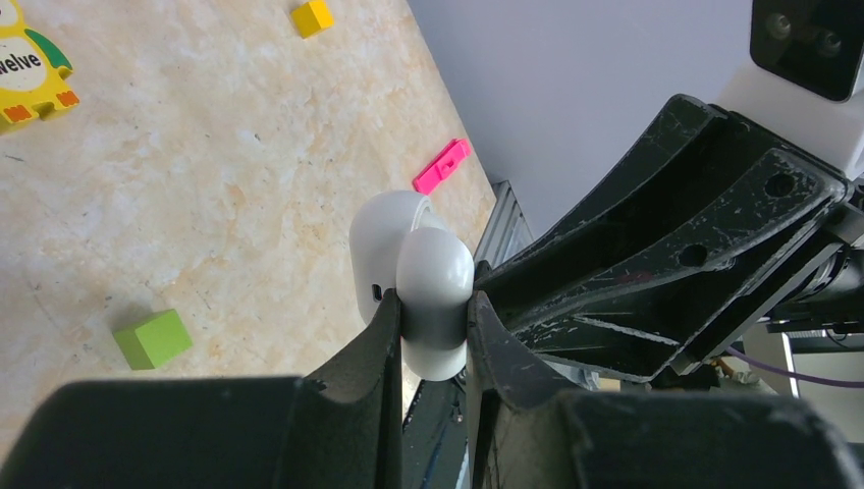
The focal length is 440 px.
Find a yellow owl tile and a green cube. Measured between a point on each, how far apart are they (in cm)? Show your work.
Yellow owl tile: pixel (37, 96), depth ≈ 22.3 cm
Green cube: pixel (154, 340), depth ≈ 24.5 cm
Difference in the image plane ≈ 13.8 cm
Depth difference = 24.5 − 22.3 = 2.2 cm
Distance = √(difference in the image plane² + depth difference²) = √(13.8² + 2.2²) = 14.0 cm
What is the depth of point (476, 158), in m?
0.73
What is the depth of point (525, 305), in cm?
17.7
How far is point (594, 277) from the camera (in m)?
0.15
